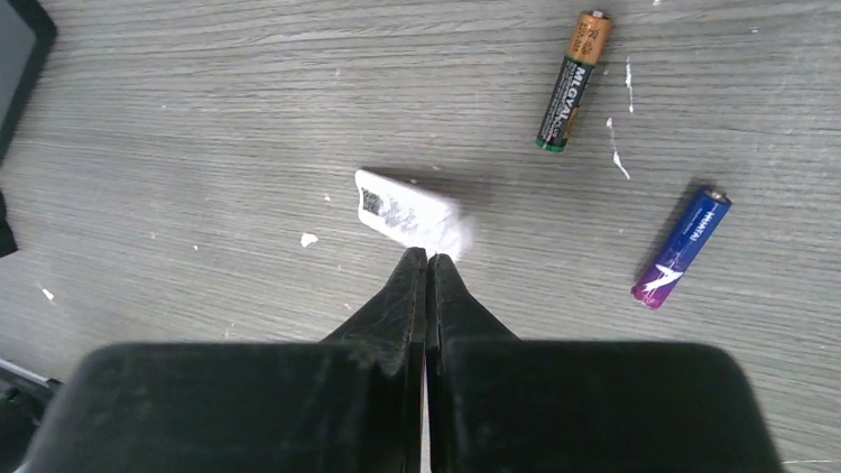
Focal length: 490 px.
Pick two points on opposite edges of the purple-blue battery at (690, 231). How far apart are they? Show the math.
Real size ≈ 4.3 cm
Edge pixels: (643, 303), (718, 192)
Size in the image = √((718 − 643)² + (303 − 192)²) = 134 px
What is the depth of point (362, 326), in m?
0.086
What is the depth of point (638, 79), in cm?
14.5
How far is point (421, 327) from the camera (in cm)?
8.7
